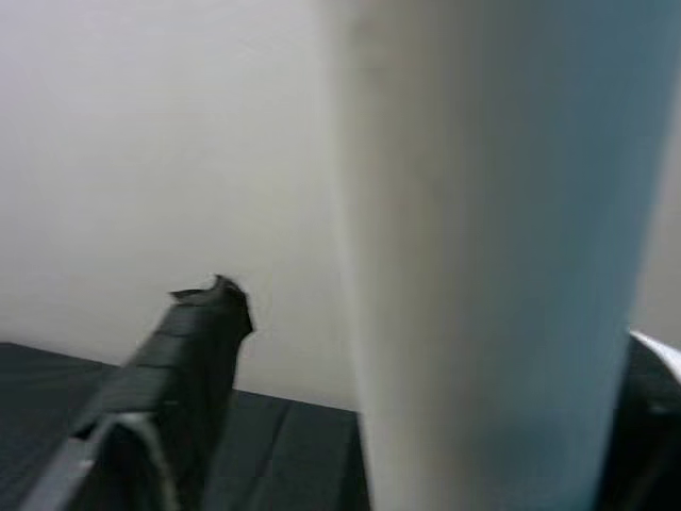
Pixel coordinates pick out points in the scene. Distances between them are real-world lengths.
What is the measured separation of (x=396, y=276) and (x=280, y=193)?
0.390m

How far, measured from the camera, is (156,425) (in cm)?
6.1

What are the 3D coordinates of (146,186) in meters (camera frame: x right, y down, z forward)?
(-0.202, -0.069, 0.445)

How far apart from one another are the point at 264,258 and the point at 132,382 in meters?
0.391

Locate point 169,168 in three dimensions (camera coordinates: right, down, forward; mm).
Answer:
(-174, -86, 435)

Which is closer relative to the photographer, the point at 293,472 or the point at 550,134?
the point at 550,134

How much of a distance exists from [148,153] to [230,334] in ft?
1.317

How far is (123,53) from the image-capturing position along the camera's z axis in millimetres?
404

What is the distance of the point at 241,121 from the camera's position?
412 mm

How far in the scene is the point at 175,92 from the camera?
41.0 cm

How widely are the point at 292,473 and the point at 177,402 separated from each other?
385 mm

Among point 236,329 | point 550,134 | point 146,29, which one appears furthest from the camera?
point 146,29

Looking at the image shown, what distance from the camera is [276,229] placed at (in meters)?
0.441

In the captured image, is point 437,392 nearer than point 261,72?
Yes

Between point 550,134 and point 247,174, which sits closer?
point 550,134

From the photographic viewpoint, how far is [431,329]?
0.165 feet

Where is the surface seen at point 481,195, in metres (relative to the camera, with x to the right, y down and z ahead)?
(0.013, -0.006, 0.041)

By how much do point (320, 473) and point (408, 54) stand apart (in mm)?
427

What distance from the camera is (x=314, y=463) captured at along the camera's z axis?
16.29 inches

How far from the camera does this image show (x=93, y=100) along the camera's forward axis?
421 millimetres

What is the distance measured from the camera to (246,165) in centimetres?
42.5

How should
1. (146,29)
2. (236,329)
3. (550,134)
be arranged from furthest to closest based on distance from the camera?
(146,29) > (236,329) > (550,134)
